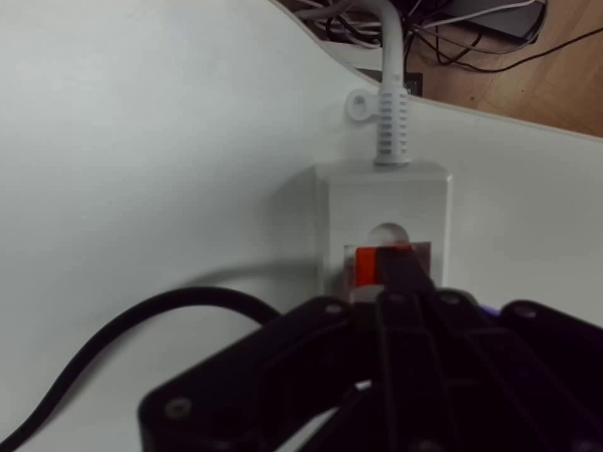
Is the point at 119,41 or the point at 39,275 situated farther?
the point at 39,275

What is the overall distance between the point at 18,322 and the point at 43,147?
84 mm

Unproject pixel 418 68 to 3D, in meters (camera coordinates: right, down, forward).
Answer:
(0.240, -0.322, 0.938)

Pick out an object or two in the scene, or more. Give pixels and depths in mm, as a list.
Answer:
- orange-red switch (365, 266): 177 mm

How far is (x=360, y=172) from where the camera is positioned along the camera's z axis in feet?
0.570

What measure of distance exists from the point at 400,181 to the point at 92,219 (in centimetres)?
13.4

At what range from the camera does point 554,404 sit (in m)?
0.078

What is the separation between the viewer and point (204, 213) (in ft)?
0.682

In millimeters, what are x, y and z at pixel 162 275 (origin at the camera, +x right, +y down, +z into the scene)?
(-64, 23, 215)

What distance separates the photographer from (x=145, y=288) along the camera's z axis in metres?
0.216

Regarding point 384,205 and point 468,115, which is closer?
point 384,205

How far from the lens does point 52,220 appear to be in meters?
0.204

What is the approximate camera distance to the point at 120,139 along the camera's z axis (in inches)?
7.73

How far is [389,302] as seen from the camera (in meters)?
0.125

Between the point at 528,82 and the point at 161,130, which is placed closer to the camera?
the point at 161,130

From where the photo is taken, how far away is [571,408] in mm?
76

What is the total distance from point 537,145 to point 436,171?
0.228 feet

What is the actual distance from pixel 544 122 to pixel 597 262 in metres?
0.889
